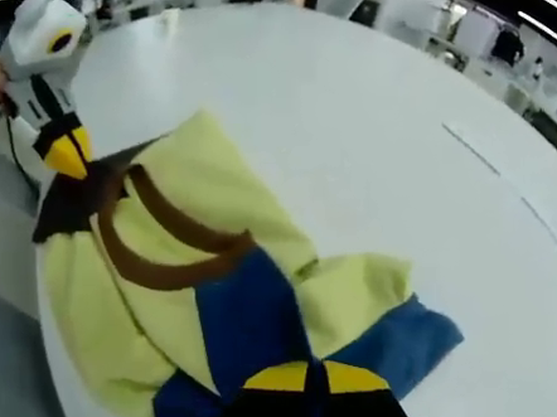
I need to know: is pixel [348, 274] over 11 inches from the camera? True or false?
False

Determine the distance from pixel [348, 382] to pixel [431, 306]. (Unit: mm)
126 millimeters

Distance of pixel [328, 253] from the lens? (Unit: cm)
19.5 centimeters

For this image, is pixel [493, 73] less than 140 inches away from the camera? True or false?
True

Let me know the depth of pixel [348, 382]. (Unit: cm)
8.1 centimeters

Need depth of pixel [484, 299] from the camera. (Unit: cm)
17.2 centimeters

